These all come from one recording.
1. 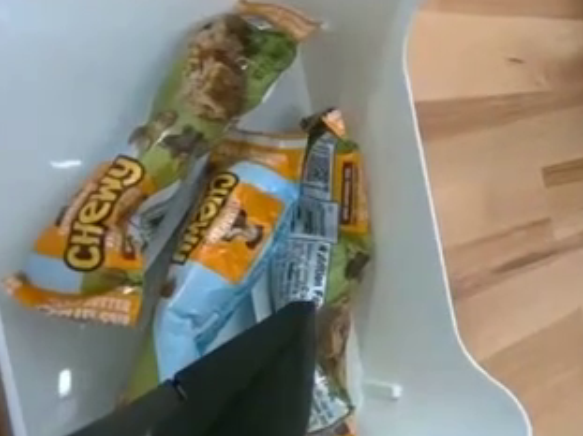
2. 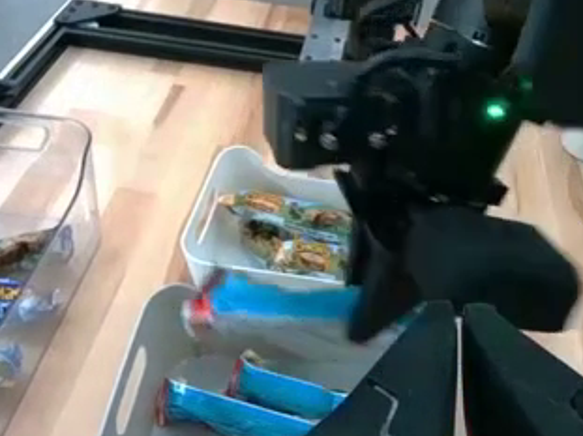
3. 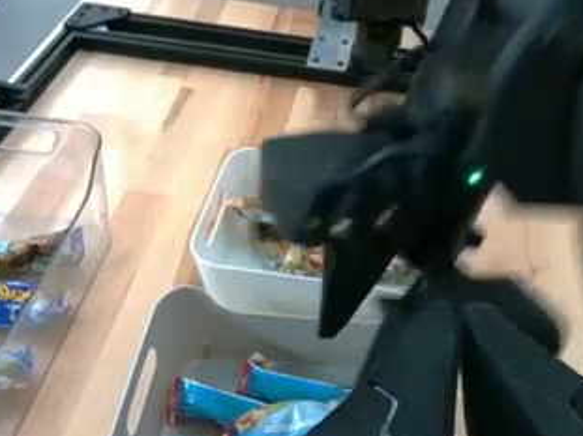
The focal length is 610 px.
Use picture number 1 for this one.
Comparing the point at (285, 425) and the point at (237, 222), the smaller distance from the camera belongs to the point at (285, 425).
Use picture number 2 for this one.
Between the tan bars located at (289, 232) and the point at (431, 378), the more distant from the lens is the tan bars located at (289, 232).
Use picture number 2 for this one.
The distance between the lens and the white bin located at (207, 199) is 20 inches.
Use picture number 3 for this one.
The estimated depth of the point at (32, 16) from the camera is 100 inches.
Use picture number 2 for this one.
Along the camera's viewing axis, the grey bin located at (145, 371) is 16 inches out.
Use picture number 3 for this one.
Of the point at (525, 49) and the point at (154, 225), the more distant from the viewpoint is the point at (154, 225).
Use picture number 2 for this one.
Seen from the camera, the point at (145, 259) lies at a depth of 22 inches.
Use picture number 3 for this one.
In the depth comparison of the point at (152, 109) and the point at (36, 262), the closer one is the point at (36, 262).
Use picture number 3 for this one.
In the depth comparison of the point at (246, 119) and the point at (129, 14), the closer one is the point at (246, 119).
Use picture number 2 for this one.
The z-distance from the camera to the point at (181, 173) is 25 inches.
